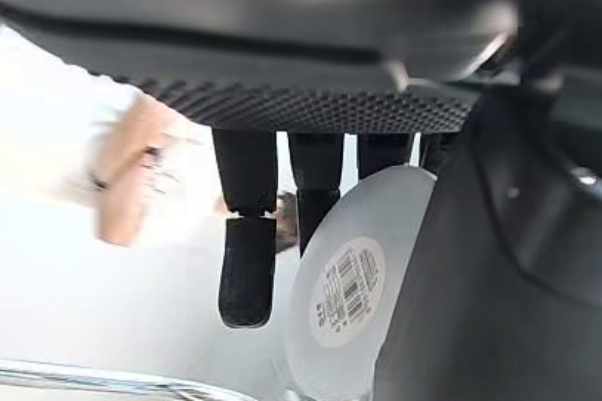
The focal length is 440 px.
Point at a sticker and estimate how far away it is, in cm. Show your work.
Pixel: (351, 286)
Opposite edges: (334, 346), (361, 237)
Apparent span = √((361 − 334)² + (346 − 237)²) = 112 px
Physical span ≈ 3.1 cm
Depth = focal length × physical span ÷ apparent span = 440 × 3.1 ÷ 112 = 12.2 cm
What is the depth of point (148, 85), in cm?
6.9
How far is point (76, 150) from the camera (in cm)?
104.8
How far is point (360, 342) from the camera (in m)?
0.110
